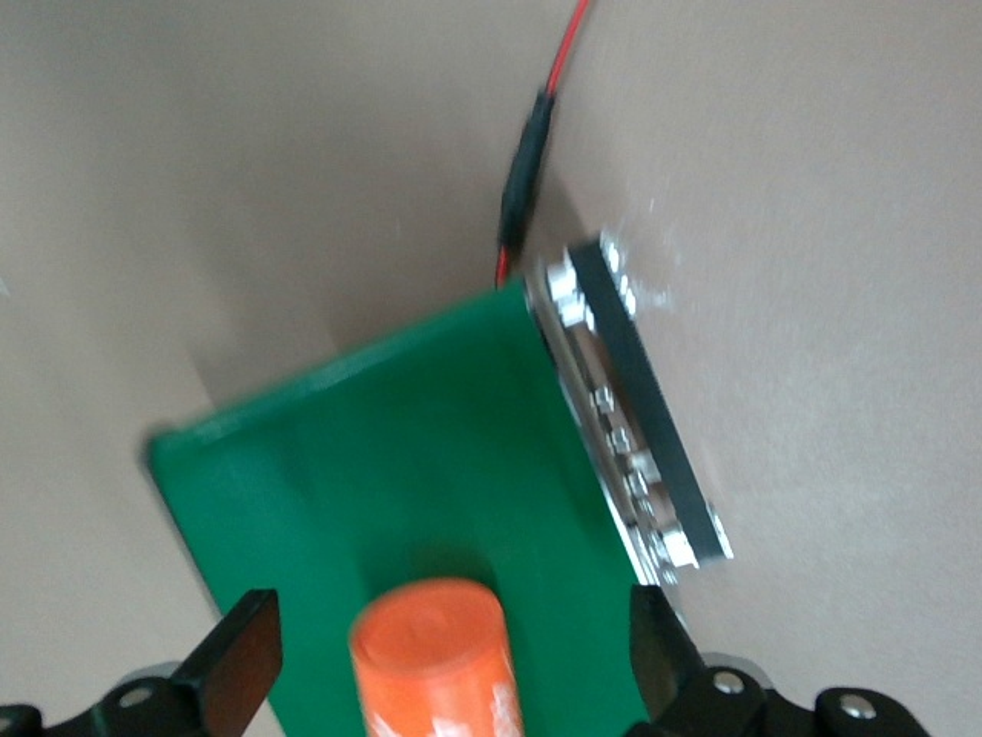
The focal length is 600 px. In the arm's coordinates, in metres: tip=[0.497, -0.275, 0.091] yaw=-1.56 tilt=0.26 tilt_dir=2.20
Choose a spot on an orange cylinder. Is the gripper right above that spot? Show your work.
Orange cylinder: at (433, 654)
Spot straight below the gripper: (484, 543)
Error right in the picture ~ -0.008 m
Error up in the picture ~ -0.019 m
Picture right, in the arm's axes = (cos(yaw), sin(yaw)) = (cos(-1.56), sin(-1.56)) = (0.011, -1.000)
Picture up, in the arm's axes = (-sin(yaw), cos(yaw)) = (1.000, 0.011)
Move = error right * picture right + error up * picture up = -0.008 * (0.011, -1.000) + (-0.019) * (1.000, 0.011) = (-0.019, 0.008) m
Target = tip + move = (0.497, -0.275) + (-0.019, 0.008) = (0.478, -0.267) m
Length of the move = sqrt((-0.019)**2 + 0.008**2) = 0.021 m
Lined up (within 0.02 m)? 0.021 >= 0.02, so no
